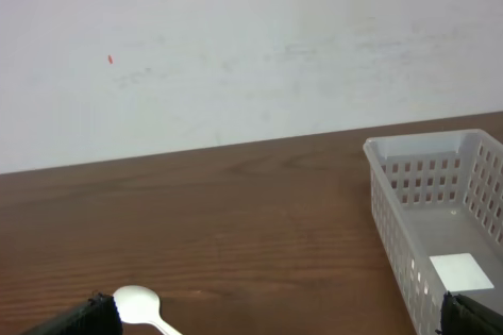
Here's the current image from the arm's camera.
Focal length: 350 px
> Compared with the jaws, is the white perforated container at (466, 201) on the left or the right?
right
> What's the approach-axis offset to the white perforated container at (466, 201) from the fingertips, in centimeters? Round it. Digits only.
27
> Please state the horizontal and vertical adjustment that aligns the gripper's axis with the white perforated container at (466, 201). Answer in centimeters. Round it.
right: 21, down: 11
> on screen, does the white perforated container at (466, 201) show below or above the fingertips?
above
